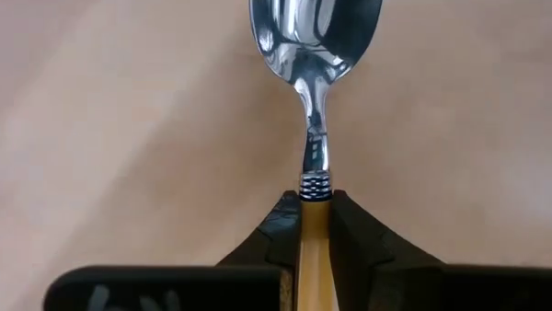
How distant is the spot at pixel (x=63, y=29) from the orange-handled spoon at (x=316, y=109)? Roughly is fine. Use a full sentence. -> The orange-handled spoon at (x=316, y=109) and the spot at pixel (x=63, y=29) are 0.10 m apart.
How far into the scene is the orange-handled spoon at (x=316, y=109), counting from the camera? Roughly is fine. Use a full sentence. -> The camera depth at the orange-handled spoon at (x=316, y=109) is 0.10 m.
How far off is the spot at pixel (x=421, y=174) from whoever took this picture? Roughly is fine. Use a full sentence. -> The distance between the lens and the spot at pixel (x=421, y=174) is 0.13 m.
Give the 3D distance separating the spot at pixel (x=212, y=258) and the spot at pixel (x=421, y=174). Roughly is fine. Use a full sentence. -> Measured in 3D, the distance from the spot at pixel (x=212, y=258) to the spot at pixel (x=421, y=174) is 0.10 m.
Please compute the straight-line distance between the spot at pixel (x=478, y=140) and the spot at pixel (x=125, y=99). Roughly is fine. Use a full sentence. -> Measured in 3D, the distance from the spot at pixel (x=478, y=140) to the spot at pixel (x=125, y=99) is 0.15 m.
